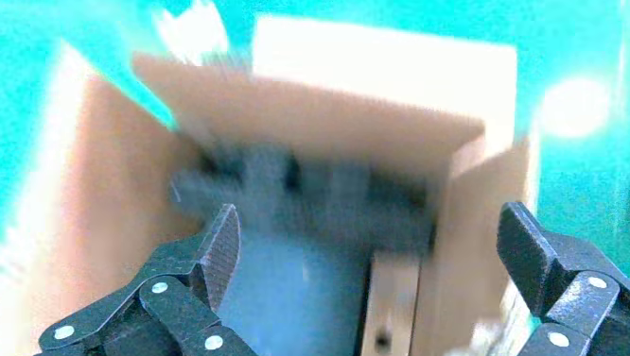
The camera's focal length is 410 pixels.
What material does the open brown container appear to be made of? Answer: It appears to be made of cardboard.
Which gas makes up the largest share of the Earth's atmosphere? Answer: Nitrogen.
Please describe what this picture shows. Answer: The blurry picture shows two black gripper fingers above an open brown box containing dark and light objects, set on a bright turquoise surface.
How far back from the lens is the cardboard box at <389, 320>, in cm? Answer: 39.6 centimetres
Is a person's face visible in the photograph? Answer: No, no person's face is visible.
